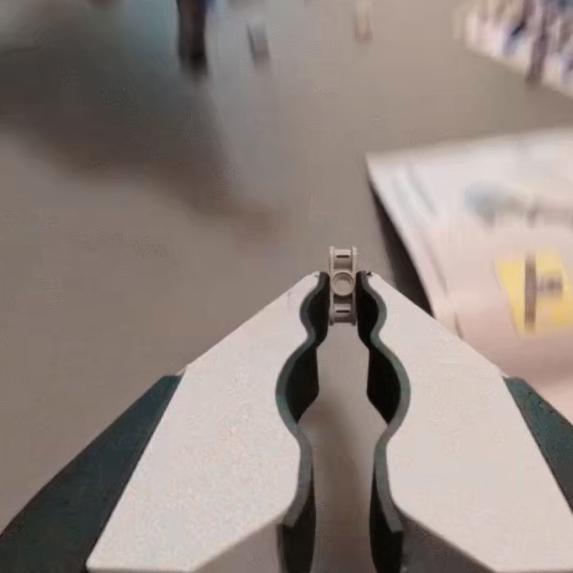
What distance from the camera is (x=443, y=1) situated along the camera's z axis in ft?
1.016

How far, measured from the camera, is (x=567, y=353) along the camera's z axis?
17.4cm

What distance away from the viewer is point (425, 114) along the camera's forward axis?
0.262 meters

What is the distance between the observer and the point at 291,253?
0.223m

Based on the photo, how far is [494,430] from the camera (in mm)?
79

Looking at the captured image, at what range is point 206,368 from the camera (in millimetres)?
98

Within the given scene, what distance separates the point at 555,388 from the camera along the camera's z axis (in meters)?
0.176
